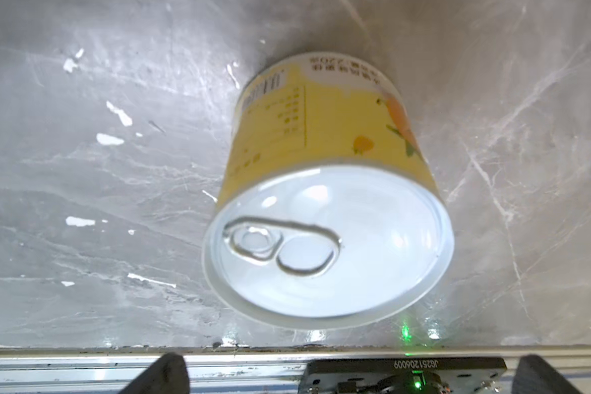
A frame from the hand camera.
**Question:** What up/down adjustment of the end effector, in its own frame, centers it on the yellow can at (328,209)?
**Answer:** 3.9cm up

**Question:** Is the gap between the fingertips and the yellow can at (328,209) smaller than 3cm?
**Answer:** No

